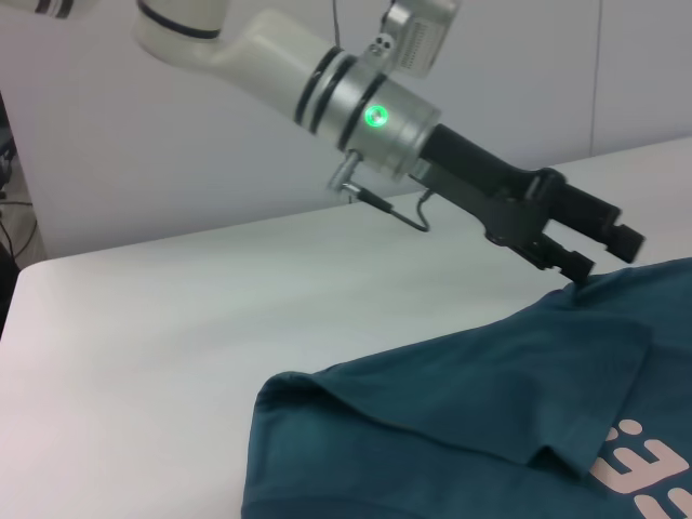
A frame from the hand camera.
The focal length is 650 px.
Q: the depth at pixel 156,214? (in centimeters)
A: around 84.4 centimeters
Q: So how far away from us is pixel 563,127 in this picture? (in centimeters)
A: around 97.8 centimeters
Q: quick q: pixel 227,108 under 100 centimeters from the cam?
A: yes
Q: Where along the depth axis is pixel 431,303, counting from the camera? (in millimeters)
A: around 604 millimeters
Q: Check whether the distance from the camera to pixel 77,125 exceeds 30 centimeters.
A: yes
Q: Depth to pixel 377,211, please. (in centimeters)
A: around 85.4 centimeters
